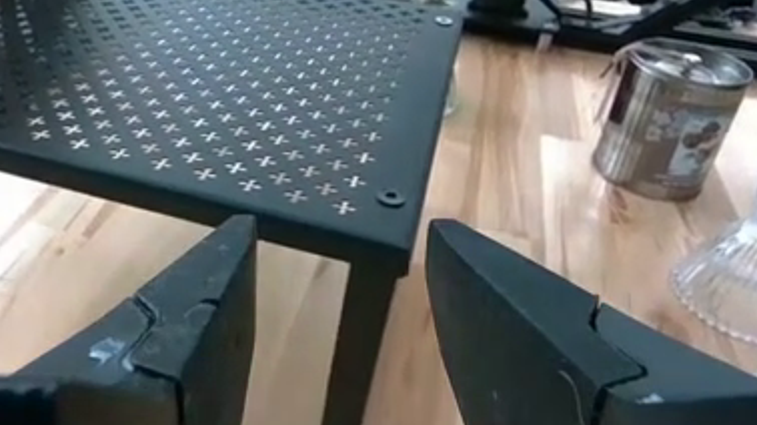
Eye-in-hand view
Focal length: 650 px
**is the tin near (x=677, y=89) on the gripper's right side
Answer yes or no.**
Yes

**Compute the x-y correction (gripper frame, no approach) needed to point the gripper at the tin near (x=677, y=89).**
25.8 cm right, then 5.8 cm down

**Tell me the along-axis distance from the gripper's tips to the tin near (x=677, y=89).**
33.3 cm

